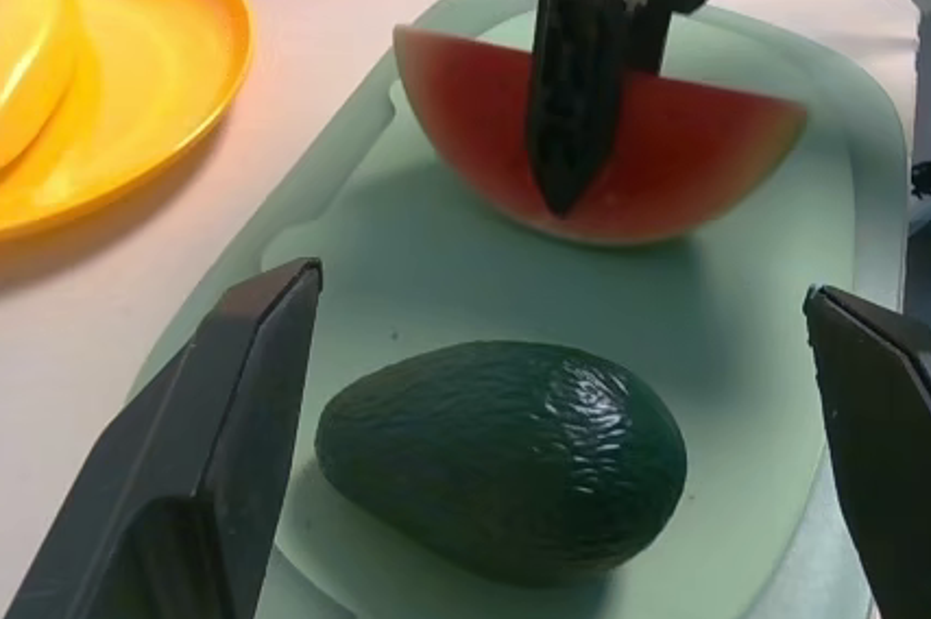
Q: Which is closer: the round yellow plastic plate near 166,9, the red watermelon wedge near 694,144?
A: the red watermelon wedge
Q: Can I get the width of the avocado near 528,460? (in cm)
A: around 6 cm
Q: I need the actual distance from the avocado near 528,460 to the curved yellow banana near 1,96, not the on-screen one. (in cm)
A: around 25 cm
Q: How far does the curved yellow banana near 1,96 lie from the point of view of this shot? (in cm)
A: around 31 cm
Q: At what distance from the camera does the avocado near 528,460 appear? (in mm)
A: around 186 mm
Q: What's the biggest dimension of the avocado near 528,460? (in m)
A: around 0.08 m
